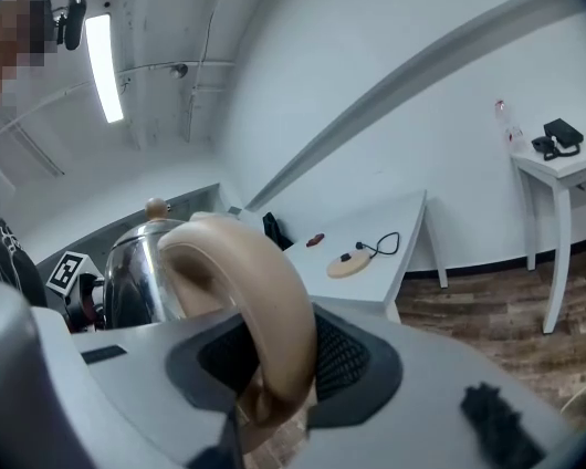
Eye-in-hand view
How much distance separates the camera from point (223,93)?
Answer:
171 centimeters
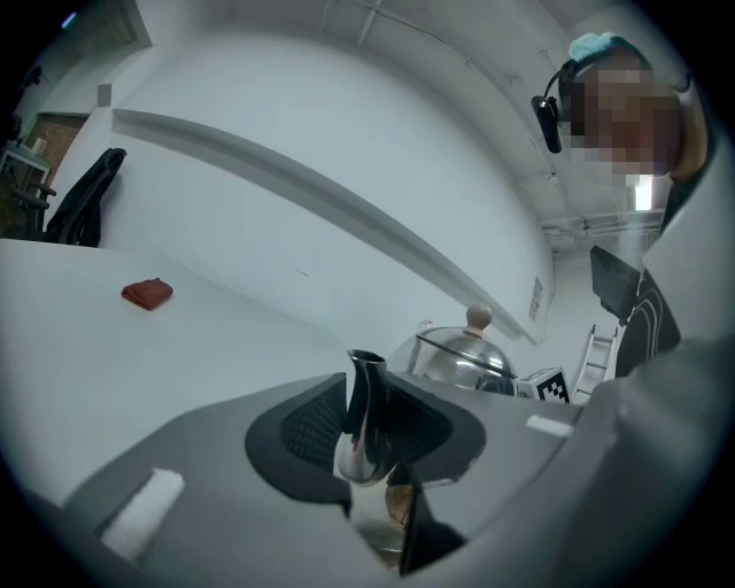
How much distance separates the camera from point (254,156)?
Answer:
71 centimeters
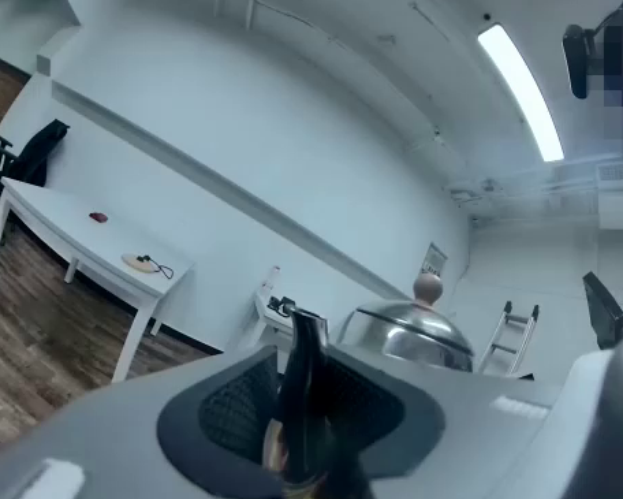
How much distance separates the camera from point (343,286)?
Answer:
211 centimeters
